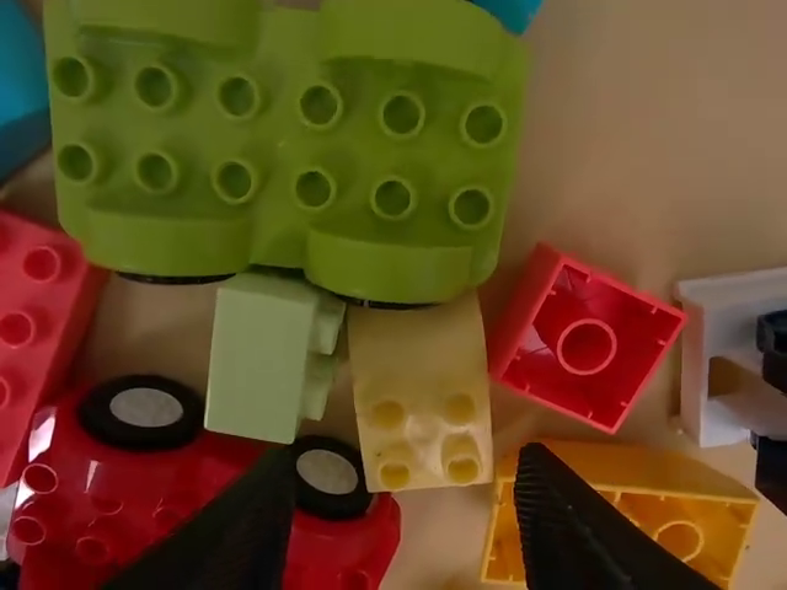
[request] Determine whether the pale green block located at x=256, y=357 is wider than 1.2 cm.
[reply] Yes
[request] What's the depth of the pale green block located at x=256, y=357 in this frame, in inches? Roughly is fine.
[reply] 4 in
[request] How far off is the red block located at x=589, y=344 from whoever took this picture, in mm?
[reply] 116 mm
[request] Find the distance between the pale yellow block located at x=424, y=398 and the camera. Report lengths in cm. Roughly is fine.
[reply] 12 cm
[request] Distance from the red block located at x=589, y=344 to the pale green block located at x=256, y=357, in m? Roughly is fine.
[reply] 0.08 m
